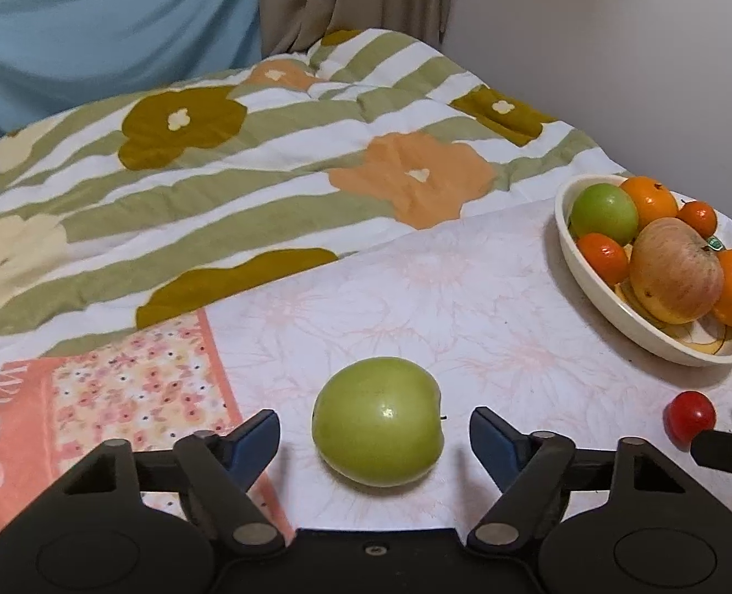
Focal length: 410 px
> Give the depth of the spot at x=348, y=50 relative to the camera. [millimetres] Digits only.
967
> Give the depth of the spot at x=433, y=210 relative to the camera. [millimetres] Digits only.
609
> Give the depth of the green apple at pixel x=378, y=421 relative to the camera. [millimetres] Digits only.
147
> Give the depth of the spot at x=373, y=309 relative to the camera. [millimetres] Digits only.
240
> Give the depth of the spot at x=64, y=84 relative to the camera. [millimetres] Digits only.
872
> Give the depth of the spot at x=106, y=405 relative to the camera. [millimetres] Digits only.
186
